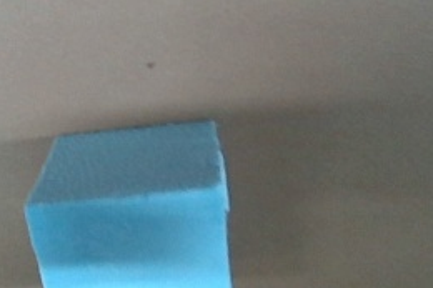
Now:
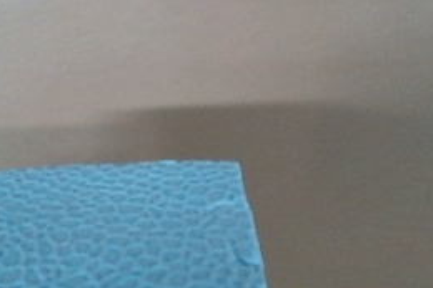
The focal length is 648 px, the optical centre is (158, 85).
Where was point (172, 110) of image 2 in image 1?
out of view
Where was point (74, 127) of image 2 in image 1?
[221, 9]
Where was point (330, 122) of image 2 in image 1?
out of view
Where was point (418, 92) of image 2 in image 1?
out of view
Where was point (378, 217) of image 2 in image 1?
out of view
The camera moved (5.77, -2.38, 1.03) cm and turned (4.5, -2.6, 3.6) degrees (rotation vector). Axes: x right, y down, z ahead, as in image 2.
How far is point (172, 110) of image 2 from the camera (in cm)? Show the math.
In image 1: out of view, so can't triangulate
Depth ≈ 20.7 cm
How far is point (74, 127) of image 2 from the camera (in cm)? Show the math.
In image 1: (221, 9)
Lens distortion: small
Without the rotation = (221, 9) rotated by (-4.5, 2.6, -3.6) degrees = (247, 55)
Disparity in x = 247 - 74 = 173 px
Pixels from centre = 247 - 158 = 89 px
Depth = (focal length * move right - pixels from centre * move ahead) / disparity = (648 * 5.77 - 89 * 1.03) / 173 = (3738.96 - 91.67) / 173 = 3647.29 / 173 = 21.1 cm
